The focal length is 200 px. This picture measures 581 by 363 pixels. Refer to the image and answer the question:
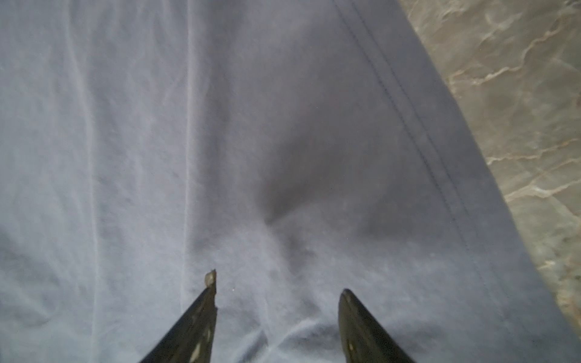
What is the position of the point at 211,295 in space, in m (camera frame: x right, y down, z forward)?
(-0.028, 0.044, 0.084)

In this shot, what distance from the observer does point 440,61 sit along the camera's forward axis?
0.320 feet

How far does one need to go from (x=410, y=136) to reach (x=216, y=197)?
120 millimetres

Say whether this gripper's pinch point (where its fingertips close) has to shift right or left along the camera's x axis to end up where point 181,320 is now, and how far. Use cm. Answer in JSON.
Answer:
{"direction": "left", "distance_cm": 3.1}

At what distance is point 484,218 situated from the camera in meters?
0.107

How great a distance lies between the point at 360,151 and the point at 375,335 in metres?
0.080

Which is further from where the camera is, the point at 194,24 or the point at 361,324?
the point at 194,24

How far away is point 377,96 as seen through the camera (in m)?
0.106

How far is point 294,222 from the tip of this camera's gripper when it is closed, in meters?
0.047

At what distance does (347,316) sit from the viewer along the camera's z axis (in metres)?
0.087

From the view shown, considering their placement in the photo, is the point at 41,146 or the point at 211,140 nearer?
the point at 211,140

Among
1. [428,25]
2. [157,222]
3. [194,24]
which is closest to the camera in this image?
[428,25]

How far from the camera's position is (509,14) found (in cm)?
8.9

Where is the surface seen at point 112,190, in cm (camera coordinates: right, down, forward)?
(-12.7, 0.6, 15.4)

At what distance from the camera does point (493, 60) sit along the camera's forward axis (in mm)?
93

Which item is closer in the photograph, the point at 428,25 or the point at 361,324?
the point at 361,324

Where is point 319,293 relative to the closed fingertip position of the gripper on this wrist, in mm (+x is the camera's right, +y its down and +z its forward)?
(28, 22, 45)

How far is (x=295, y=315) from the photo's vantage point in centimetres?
14.7

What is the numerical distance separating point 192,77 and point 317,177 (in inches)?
3.75

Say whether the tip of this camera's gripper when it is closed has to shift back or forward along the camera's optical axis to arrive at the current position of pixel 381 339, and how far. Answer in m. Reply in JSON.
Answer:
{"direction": "back", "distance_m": 0.029}

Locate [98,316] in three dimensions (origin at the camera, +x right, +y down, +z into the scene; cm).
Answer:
(-16.9, 11.9, 18.9)

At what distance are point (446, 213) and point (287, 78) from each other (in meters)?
0.111

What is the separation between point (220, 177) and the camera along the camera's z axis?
0.134 metres

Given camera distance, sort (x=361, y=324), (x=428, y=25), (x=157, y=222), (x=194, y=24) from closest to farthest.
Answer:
(x=361, y=324), (x=428, y=25), (x=194, y=24), (x=157, y=222)

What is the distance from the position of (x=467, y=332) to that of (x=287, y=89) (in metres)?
0.171

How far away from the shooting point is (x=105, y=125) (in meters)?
0.145

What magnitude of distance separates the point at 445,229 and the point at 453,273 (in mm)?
25
